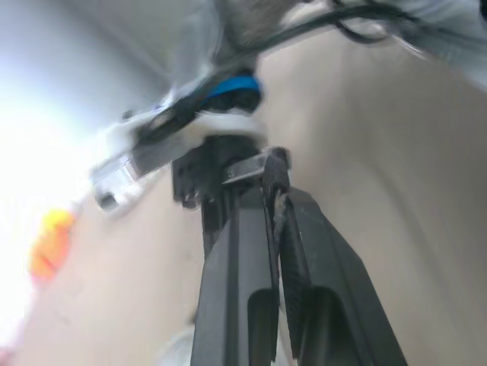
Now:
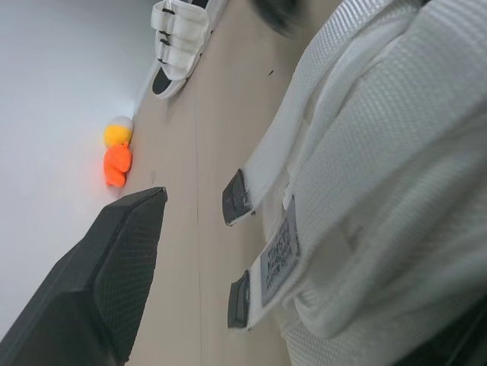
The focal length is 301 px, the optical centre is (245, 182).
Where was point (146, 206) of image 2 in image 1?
on the gripper
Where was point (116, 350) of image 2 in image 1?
on the gripper
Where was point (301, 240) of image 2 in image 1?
out of view
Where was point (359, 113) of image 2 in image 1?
out of view
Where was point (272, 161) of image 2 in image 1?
out of view
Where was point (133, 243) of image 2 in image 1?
on the gripper
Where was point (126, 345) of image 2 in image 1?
on the gripper
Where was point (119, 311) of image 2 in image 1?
on the gripper
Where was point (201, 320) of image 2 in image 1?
out of view
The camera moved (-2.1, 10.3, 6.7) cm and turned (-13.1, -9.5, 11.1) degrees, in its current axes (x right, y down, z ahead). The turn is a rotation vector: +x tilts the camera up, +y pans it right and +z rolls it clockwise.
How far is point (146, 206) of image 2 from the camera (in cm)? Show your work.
Match in image 1: it moves with the camera, so can't triangulate
Estimated depth ≈ 8.2 cm
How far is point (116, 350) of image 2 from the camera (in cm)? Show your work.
Match in image 1: it moves with the camera, so can't triangulate
Estimated depth ≈ 6.5 cm
